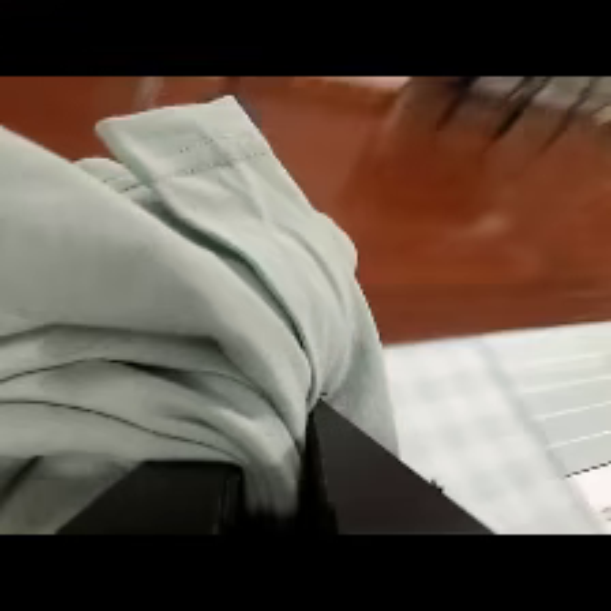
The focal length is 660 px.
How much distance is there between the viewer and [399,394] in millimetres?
913

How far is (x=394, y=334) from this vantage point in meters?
0.99

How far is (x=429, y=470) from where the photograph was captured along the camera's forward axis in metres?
0.84
